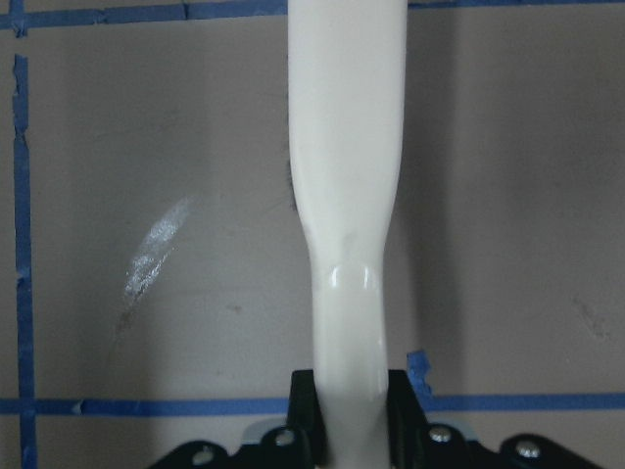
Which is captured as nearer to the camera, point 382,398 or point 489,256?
point 382,398

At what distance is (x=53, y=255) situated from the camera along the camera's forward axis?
273 mm

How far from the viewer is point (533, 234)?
0.888ft

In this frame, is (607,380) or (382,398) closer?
(382,398)

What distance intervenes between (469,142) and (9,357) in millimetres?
305

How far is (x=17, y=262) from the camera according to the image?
273 millimetres

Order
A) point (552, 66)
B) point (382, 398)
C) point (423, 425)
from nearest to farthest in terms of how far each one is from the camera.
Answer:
point (423, 425) → point (382, 398) → point (552, 66)

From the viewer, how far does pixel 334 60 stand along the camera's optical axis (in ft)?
0.502

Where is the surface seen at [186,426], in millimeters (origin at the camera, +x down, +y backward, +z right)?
(116, -275, -76)

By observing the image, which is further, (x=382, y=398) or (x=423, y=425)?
(x=382, y=398)

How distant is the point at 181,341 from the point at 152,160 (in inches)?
4.32

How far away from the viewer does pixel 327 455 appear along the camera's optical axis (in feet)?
0.496

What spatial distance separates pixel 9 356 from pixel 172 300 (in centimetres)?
10.6

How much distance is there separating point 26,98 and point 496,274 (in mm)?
298

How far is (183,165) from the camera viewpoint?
27.1 cm

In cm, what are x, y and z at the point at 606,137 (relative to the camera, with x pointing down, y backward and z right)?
(-5.8, -26.9, 17.5)

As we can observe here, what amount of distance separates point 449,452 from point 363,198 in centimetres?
8.1

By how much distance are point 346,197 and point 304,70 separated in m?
0.047

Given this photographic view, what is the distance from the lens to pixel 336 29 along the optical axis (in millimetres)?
152

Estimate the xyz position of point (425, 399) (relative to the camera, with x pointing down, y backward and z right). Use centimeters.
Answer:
(9.9, -27.3, 6.8)

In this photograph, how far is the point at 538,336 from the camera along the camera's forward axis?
272 millimetres

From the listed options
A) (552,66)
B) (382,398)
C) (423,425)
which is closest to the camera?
(423,425)

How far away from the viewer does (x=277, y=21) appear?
26.9 cm
